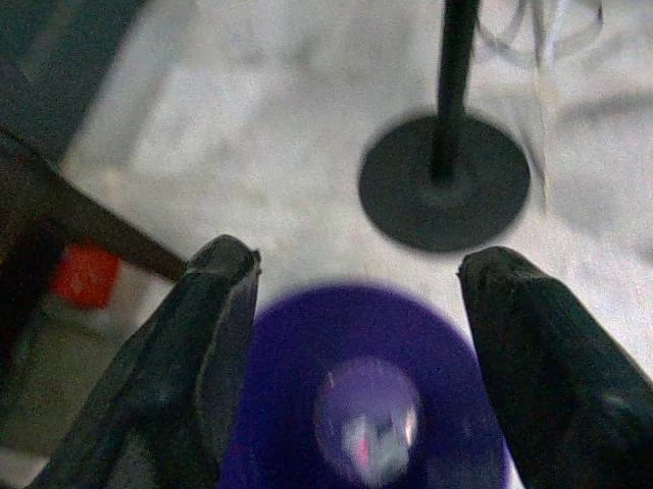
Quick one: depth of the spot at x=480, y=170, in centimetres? Approx. 66.7 cm
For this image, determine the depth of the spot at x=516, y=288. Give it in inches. Approx. 3.0 in
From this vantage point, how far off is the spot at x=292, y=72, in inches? Approx. 32.9 in
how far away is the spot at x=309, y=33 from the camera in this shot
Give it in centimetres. Approx. 86.1 cm
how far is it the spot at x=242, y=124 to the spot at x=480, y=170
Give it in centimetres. Approx. 45.6 cm
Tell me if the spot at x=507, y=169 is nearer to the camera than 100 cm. Yes
